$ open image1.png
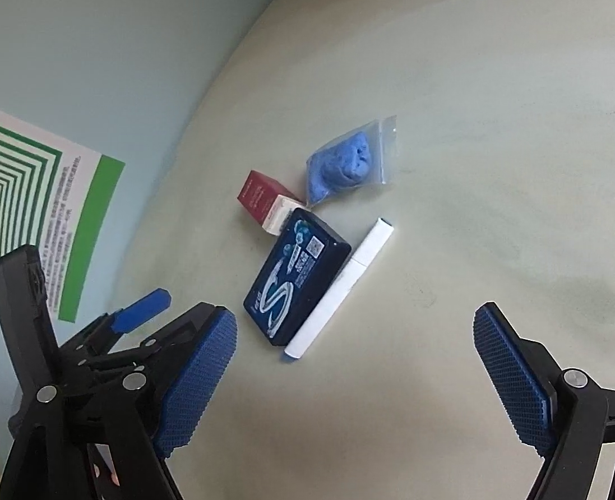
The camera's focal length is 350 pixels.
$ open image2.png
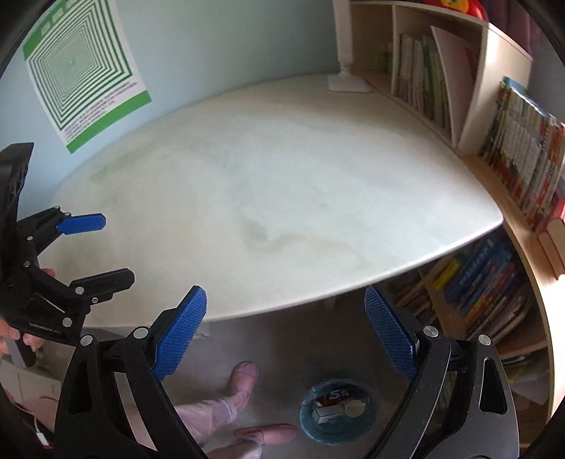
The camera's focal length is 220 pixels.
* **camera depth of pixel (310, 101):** 47.0 cm
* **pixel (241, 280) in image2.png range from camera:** 22.8 cm
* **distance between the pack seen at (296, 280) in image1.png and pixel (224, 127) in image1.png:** 29.0 cm
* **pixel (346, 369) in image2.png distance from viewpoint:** 74.0 cm
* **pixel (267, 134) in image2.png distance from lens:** 39.2 cm
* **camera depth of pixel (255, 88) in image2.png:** 56.1 cm
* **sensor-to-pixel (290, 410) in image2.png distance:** 66.4 cm
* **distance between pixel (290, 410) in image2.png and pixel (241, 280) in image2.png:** 82.0 cm
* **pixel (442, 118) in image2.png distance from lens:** 36.3 cm
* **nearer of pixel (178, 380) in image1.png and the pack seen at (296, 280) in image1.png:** pixel (178, 380) in image1.png
